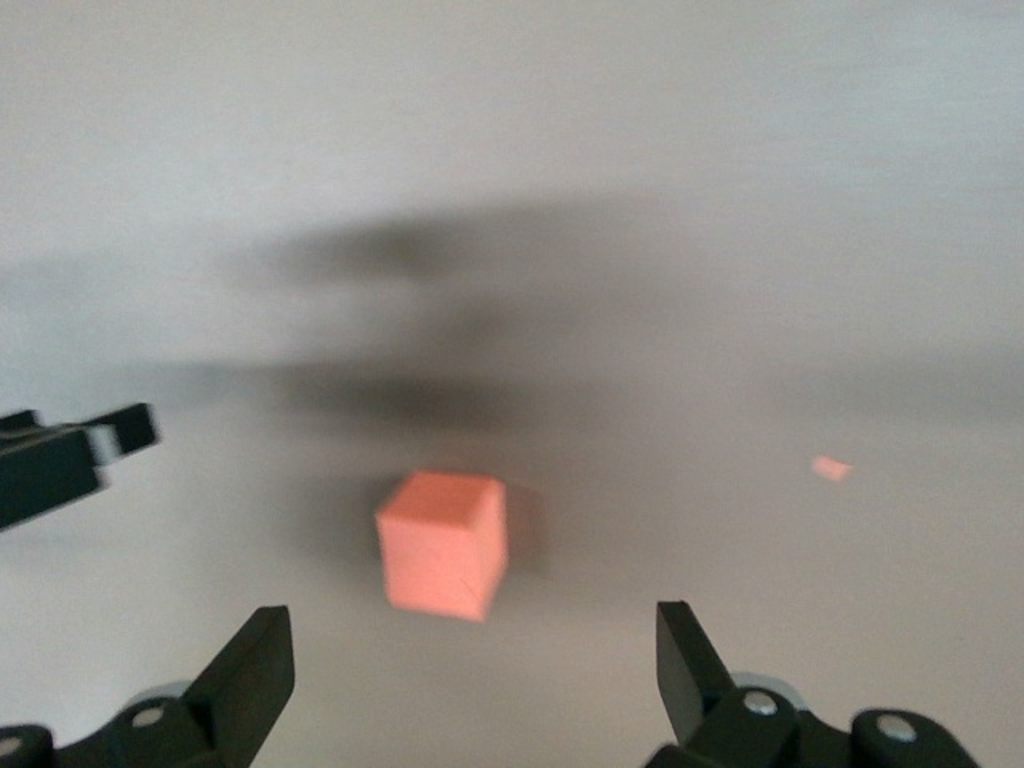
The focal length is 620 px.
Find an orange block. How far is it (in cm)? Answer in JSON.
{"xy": [442, 520], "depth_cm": 34.7}
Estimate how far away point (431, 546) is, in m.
0.348
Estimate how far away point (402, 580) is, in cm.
36.2
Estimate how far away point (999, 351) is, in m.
0.301
